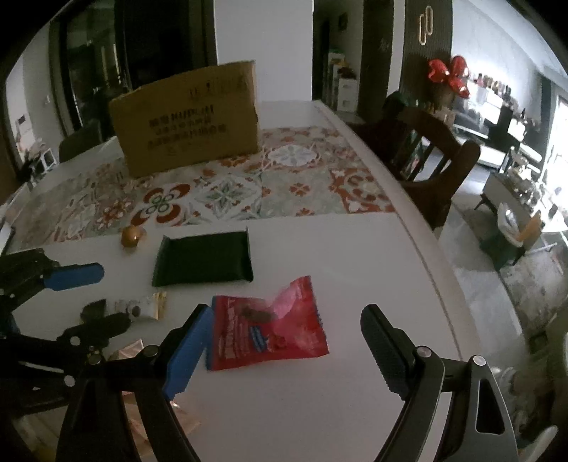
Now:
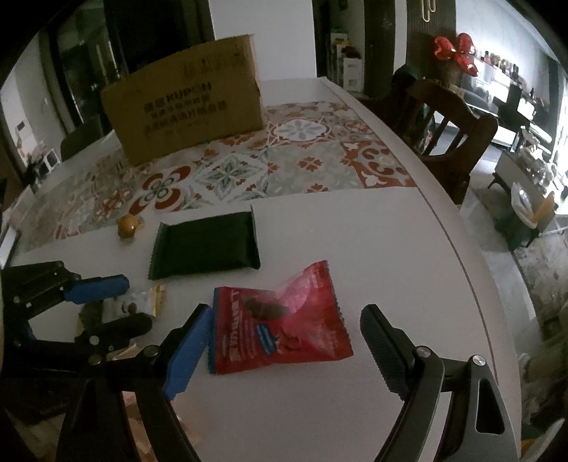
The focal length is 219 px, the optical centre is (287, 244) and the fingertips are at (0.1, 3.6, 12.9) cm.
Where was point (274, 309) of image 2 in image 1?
[265, 315]
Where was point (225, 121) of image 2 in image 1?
[223, 142]
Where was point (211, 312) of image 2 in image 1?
[210, 314]
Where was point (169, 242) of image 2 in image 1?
[171, 254]
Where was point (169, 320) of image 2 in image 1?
[169, 322]
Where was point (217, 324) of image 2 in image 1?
[214, 327]
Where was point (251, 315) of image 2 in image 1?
[245, 319]
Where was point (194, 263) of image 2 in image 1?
[194, 273]
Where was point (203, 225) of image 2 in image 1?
[202, 240]
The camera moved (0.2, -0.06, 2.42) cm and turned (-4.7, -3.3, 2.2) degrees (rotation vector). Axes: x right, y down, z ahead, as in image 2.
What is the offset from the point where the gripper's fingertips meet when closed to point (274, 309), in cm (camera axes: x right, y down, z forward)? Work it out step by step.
Match in image 1: (265, 315)
Lens distortion: too large to triangulate
Depth: about 11.1 cm
Right of the camera = (x - centre x) * depth / focal length = (274 - 287) * 11.1 / 219 = -0.7 cm
Down from the camera = (y - centre y) * depth / focal length = (309 - 244) * 11.1 / 219 = 3.3 cm
Offset = (right, down, depth) - fingertips = (-0.7, 3.3, 11.1) - (0.1, 3.6, 12.9) = (-0.8, -0.3, -1.8) cm
Between the fingers? yes
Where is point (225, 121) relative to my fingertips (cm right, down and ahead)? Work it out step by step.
Match in image 1: (223, 142)
Lens distortion: too large to triangulate
Depth: about 26.4 cm
Right of the camera: about -8.8 cm
Down from the camera: about -17.4 cm
Offset = (right, down, depth) - fingertips = (-8.8, -17.4, 26.4) - (0.1, 3.6, 12.9) = (-8.9, -21.0, 13.5) cm
Between the fingers? no
